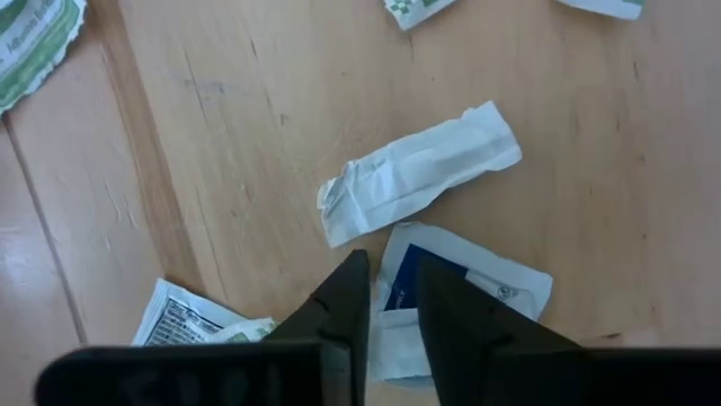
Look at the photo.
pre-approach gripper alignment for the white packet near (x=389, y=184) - Left 3 mm; up 26 mm.
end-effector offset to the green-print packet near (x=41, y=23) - Left 101 mm; up 69 mm; forward 17 mm.
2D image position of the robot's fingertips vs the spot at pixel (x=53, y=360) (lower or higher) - Higher.
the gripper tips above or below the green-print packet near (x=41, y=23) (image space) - Below.
